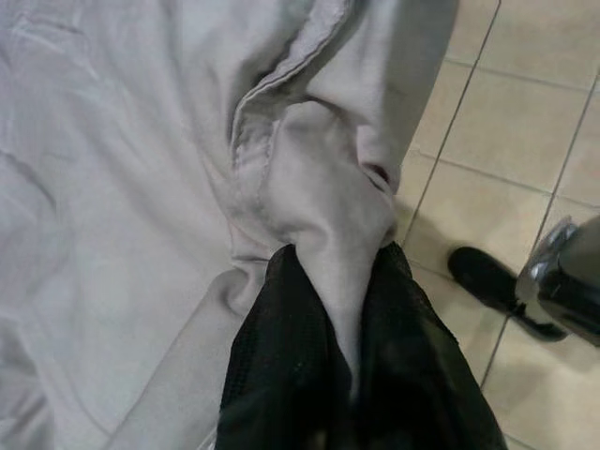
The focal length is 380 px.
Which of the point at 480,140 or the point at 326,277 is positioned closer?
the point at 326,277

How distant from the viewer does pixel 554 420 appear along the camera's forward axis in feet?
1.931

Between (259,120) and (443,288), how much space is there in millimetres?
641

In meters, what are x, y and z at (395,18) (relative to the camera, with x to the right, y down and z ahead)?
(0.022, -0.048, 0.087)

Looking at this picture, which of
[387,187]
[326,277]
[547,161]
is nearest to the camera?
[326,277]

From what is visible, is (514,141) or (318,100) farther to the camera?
(514,141)

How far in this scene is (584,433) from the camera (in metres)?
0.575

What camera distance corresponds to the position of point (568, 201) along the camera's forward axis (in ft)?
2.120

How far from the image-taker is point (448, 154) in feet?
2.334

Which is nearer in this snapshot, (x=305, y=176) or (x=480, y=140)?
(x=305, y=176)

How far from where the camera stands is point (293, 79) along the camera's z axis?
91mm

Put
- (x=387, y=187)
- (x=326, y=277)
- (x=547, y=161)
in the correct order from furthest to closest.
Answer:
(x=547, y=161) > (x=387, y=187) > (x=326, y=277)

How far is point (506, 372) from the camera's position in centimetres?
61.4

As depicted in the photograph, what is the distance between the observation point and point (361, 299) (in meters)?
0.062

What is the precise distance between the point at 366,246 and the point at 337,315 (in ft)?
0.045

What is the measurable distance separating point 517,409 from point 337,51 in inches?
27.65

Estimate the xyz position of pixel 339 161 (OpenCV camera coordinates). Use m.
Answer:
(0.008, -0.013, 0.079)

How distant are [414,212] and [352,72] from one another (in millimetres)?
650

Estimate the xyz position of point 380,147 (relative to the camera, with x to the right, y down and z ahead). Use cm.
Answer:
(1.8, -1.8, 8.6)

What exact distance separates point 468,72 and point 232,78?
76.7 centimetres

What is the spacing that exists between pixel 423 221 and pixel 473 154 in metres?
0.158

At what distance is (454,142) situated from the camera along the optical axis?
0.713 metres

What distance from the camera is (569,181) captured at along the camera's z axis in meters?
0.653
